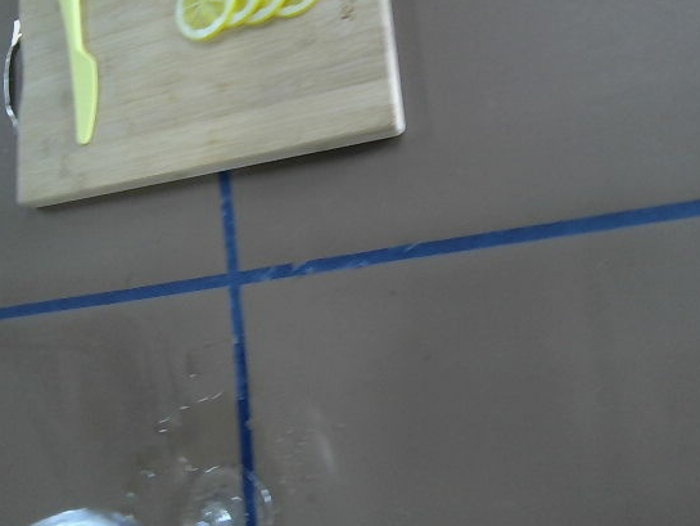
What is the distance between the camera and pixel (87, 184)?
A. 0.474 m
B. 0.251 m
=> A. 0.474 m
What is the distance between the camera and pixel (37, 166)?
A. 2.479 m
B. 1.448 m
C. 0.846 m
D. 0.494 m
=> D. 0.494 m
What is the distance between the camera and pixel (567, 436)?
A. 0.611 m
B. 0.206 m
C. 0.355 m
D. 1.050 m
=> C. 0.355 m
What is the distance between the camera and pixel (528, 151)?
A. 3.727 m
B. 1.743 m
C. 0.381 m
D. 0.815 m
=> C. 0.381 m
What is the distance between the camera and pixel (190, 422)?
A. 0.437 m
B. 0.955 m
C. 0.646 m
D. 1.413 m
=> A. 0.437 m
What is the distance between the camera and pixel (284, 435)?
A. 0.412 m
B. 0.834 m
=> A. 0.412 m
